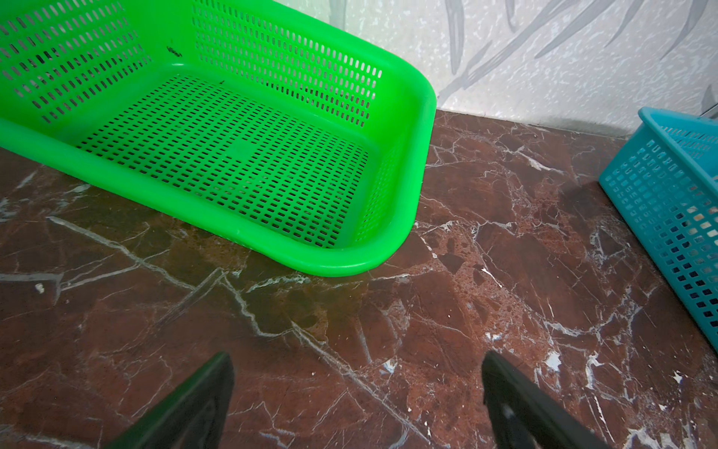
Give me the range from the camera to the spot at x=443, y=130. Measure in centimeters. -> Estimated at 41.1 cm.
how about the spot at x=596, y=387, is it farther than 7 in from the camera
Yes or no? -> yes
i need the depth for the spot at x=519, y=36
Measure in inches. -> The spot at x=519, y=36 sits about 15.5 in away.
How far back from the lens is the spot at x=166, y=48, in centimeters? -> 32.3 cm or so.
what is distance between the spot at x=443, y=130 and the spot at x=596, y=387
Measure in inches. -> Just about 13.7 in.
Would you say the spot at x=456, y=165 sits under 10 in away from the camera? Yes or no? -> no
